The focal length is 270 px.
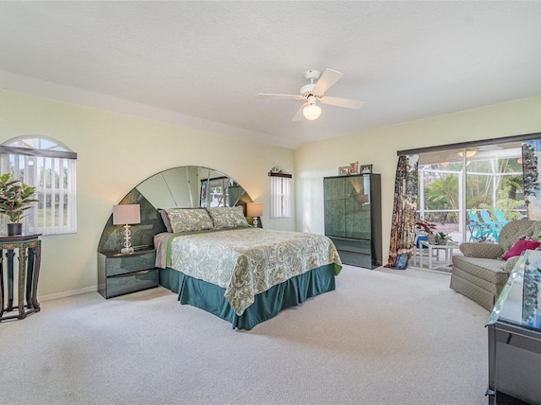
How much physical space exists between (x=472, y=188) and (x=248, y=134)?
419 centimetres

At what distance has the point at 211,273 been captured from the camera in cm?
301

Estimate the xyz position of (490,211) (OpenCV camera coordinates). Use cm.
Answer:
(357, 15, 430)

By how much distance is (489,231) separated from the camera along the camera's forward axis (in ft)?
14.2

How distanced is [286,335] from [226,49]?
2747 millimetres

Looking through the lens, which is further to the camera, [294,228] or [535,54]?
[294,228]

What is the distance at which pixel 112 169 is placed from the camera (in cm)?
408

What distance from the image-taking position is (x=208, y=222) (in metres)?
4.55

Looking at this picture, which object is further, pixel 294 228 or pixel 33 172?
pixel 294 228

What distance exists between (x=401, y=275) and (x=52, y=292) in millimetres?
5063

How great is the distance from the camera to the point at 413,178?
4.90 metres

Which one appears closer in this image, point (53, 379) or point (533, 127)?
point (53, 379)

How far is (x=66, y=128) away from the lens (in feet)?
12.1

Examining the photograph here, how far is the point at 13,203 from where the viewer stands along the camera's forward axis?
3010 millimetres

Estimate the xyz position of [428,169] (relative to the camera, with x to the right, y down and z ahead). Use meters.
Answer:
(2.93, -0.60, 4.94)

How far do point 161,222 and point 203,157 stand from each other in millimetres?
1422

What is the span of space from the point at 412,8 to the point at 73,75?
3.46 metres

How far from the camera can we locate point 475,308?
9.99 ft

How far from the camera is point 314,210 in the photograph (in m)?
6.52

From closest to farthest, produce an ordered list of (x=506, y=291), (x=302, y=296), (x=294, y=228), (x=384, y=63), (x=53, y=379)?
(x=506, y=291) → (x=53, y=379) → (x=384, y=63) → (x=302, y=296) → (x=294, y=228)

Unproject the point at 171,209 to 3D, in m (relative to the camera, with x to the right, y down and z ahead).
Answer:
(-1.59, 0.12, 4.48)

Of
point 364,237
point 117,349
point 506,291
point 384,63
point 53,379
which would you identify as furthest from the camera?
point 364,237

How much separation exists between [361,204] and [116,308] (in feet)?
13.9
